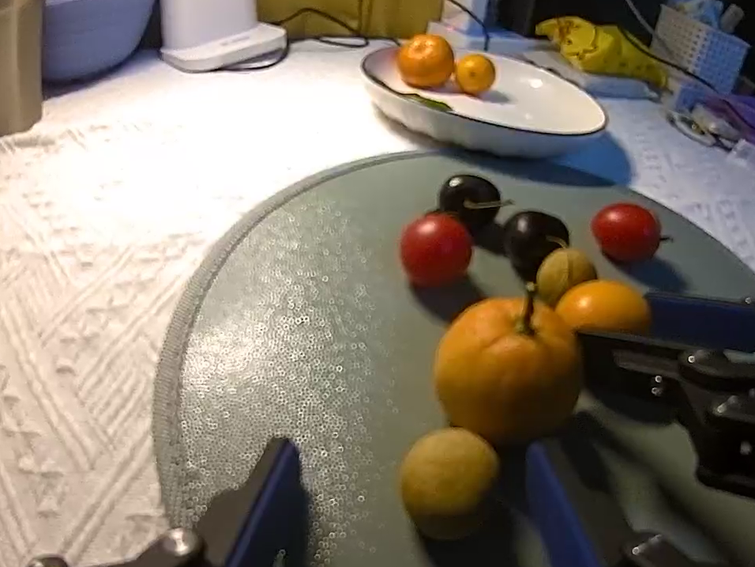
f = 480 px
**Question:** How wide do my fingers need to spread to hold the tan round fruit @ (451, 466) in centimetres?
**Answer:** Roughly 2.2cm.

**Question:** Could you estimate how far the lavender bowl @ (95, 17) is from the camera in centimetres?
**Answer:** Looks like 25.4cm.

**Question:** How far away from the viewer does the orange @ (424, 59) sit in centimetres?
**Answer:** I'd estimate 31.6cm.

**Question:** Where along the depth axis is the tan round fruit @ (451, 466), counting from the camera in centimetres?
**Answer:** Looks like 11.1cm.

